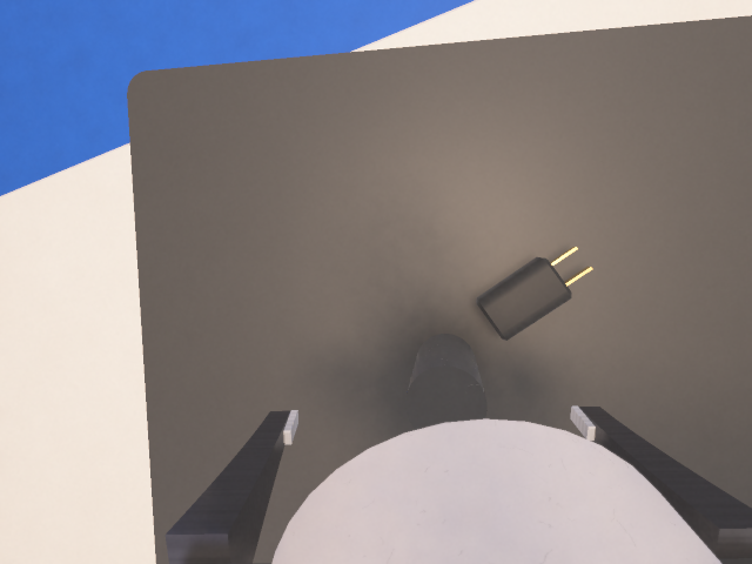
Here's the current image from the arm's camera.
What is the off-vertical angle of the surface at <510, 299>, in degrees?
88 degrees.

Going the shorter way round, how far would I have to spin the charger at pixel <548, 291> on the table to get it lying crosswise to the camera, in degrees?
36 degrees.

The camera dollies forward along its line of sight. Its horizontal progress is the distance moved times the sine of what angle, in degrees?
9 degrees.

